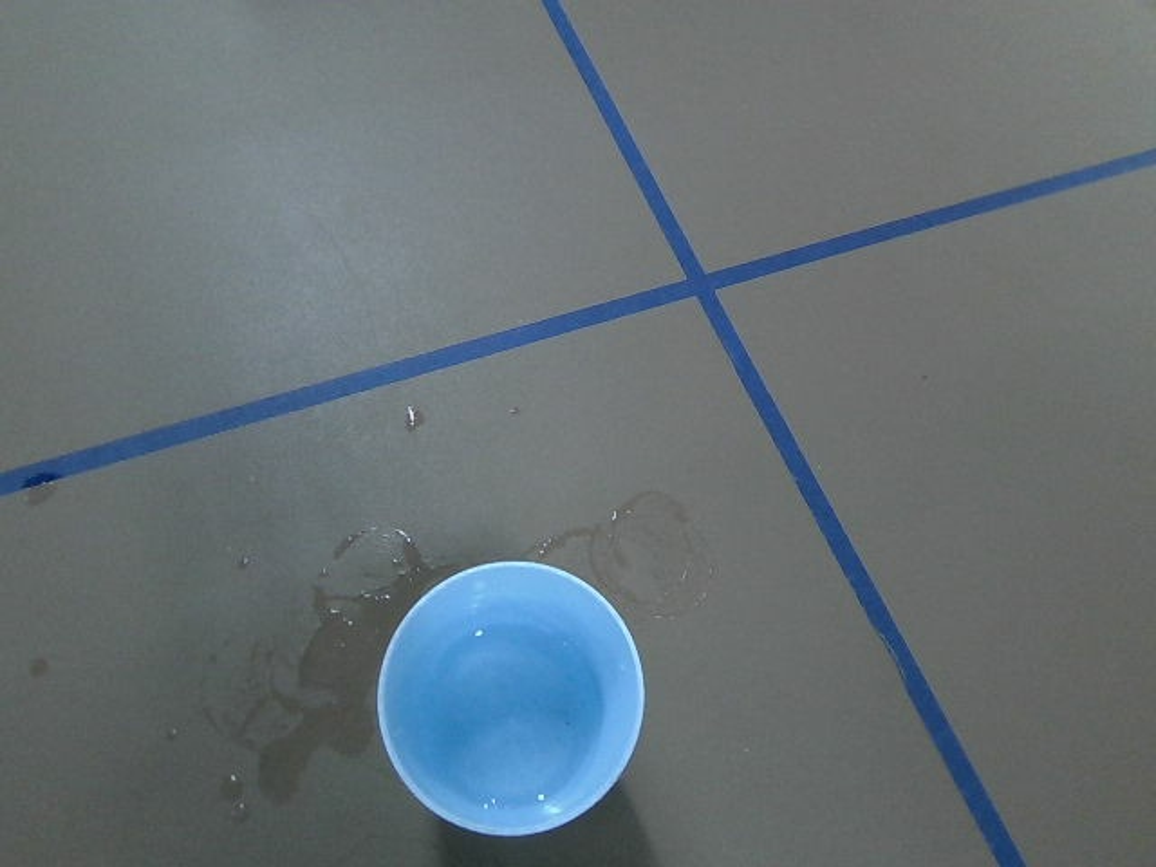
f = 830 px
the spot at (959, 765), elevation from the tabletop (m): 0.00
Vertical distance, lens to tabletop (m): 0.34
